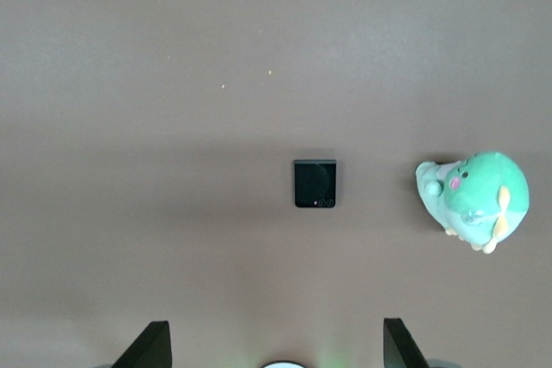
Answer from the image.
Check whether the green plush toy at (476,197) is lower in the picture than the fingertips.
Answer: No.
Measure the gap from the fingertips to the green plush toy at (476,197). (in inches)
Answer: 14.7 inches.
